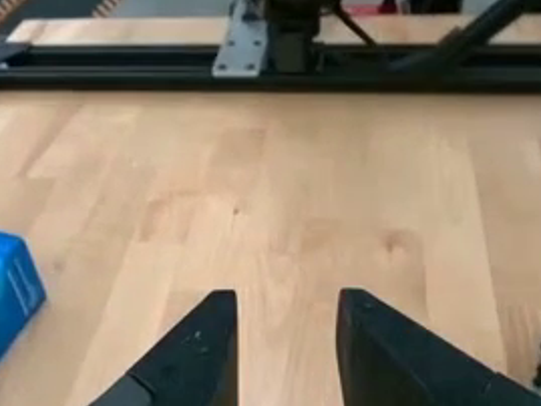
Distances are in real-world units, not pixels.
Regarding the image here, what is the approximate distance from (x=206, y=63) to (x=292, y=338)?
0.38 metres

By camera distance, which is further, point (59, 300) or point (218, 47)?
point (218, 47)

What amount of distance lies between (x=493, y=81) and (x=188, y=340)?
0.64 m

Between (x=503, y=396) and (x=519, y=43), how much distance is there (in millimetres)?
716

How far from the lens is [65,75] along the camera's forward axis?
2.386ft

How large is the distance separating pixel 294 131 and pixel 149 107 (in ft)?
0.53

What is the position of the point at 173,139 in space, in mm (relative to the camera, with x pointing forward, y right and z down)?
(646, -97, -63)

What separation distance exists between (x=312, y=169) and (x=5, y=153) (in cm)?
31.1

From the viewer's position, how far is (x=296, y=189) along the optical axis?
576mm

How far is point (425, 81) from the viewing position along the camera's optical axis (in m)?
0.68

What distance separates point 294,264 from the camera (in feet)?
1.67

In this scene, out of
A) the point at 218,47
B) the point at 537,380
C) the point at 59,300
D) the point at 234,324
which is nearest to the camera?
the point at 234,324

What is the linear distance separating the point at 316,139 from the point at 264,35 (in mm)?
177

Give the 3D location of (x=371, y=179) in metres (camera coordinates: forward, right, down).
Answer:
(0.583, 0.087, -0.020)

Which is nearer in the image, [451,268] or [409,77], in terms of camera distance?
[451,268]

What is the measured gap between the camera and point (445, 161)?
595mm

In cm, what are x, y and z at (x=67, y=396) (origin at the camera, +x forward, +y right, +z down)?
(42.5, -13.6, 13.0)

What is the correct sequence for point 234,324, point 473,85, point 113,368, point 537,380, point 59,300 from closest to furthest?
point 234,324
point 537,380
point 113,368
point 59,300
point 473,85

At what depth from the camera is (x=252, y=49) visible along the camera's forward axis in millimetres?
726

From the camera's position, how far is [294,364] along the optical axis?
0.44m

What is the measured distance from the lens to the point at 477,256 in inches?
19.91

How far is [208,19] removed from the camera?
2.709ft

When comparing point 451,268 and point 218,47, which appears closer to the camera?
point 451,268
